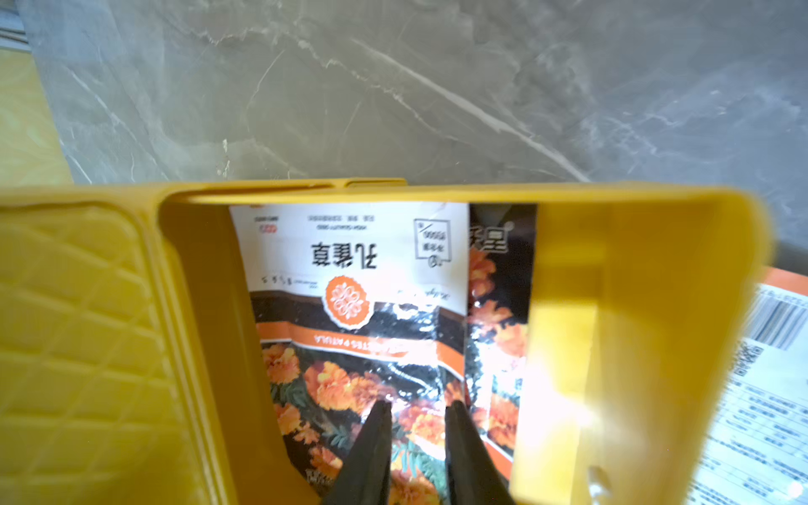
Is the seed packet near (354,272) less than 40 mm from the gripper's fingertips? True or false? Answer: False.
